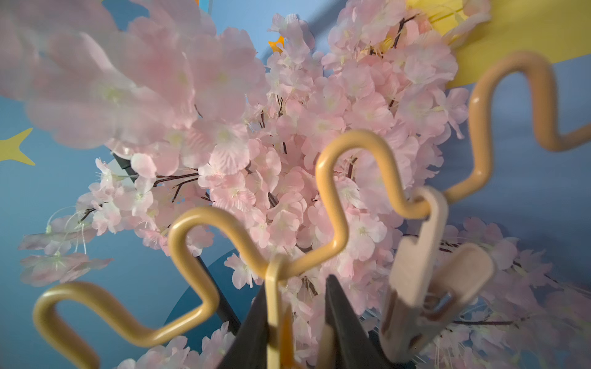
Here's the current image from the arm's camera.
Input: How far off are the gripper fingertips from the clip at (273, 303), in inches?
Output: 0.7 inches
